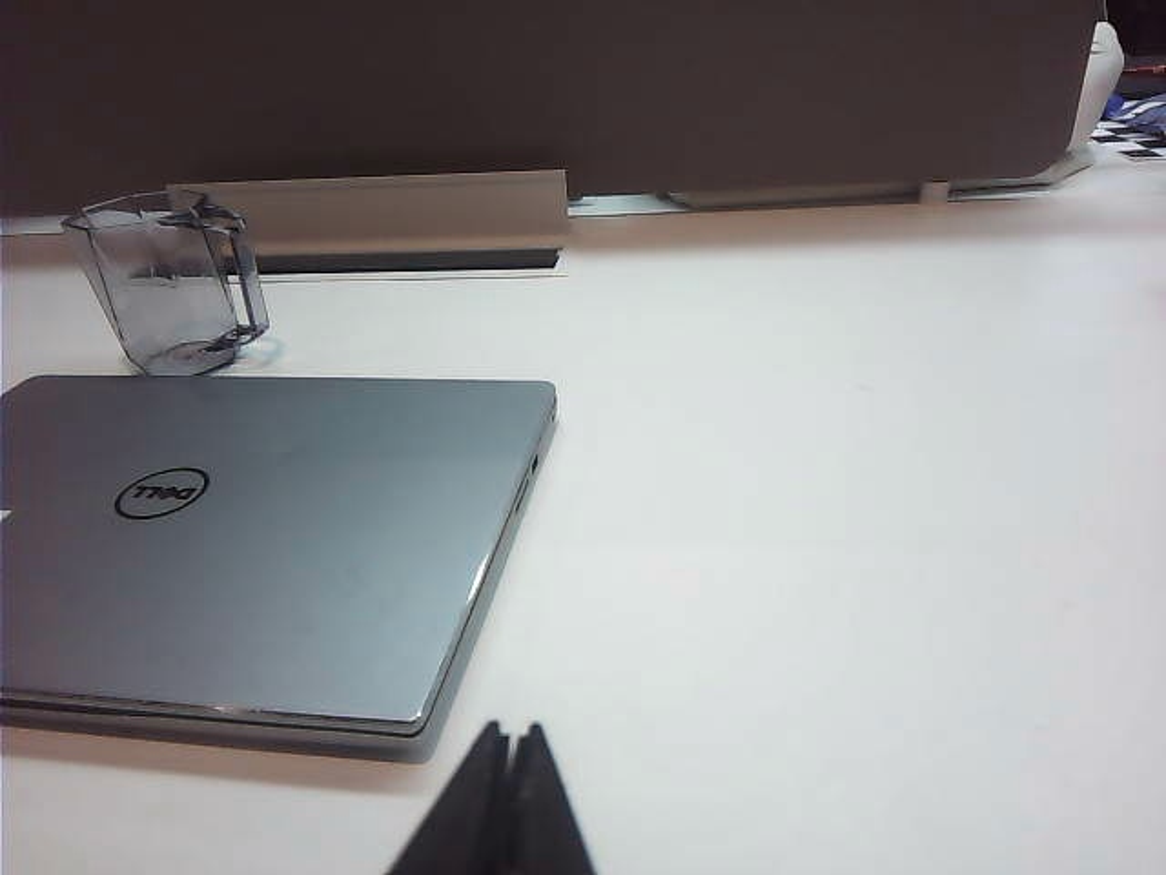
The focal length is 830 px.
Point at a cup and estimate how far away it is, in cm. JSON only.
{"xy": [159, 254], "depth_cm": 48.3}
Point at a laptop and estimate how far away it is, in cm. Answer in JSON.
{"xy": [248, 560], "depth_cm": 33.7}
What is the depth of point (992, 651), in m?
0.295
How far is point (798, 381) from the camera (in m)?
0.475
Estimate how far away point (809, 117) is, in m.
0.697
